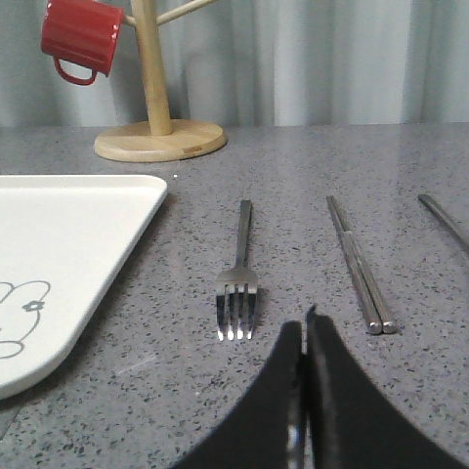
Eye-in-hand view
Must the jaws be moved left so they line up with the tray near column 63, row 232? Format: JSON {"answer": true}
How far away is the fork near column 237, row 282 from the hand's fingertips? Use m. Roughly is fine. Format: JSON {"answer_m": 0.16}
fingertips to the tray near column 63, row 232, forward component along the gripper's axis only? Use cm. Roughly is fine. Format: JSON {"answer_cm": 24}
